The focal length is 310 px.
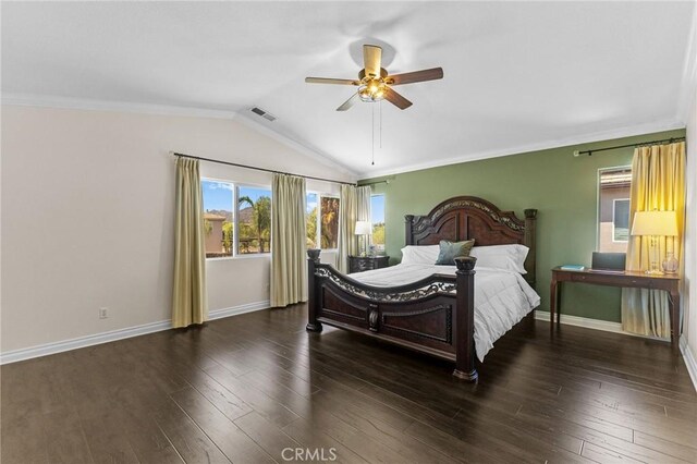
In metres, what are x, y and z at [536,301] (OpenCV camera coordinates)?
(2.44, 0.90, 4.04)

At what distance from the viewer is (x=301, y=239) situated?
5.39 m

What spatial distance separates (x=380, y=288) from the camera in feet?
10.5

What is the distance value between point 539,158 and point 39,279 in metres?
6.25

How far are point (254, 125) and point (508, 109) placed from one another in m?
3.62

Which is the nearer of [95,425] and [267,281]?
[95,425]

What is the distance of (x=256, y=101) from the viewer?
4234 millimetres

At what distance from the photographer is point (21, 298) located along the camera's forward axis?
125 inches

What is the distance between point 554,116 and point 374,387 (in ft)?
11.9

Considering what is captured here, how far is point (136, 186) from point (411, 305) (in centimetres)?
358

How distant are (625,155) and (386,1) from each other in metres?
3.53

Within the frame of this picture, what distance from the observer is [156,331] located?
3.95 m

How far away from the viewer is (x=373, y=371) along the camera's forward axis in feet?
9.09

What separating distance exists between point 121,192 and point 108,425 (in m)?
2.70

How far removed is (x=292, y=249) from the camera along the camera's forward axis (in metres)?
5.27

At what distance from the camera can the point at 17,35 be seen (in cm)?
237

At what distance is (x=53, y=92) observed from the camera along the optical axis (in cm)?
320

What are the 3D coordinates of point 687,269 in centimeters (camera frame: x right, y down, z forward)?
(342, 38, 313)

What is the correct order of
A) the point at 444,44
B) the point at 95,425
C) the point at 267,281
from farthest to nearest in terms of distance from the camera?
the point at 267,281
the point at 444,44
the point at 95,425

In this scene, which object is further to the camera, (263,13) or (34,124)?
(34,124)

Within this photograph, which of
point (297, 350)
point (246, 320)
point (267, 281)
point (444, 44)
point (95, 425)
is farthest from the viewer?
point (267, 281)

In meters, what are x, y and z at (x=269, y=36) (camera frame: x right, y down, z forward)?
(-0.69, -1.71, 2.72)

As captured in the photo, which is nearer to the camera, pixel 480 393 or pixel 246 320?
pixel 480 393
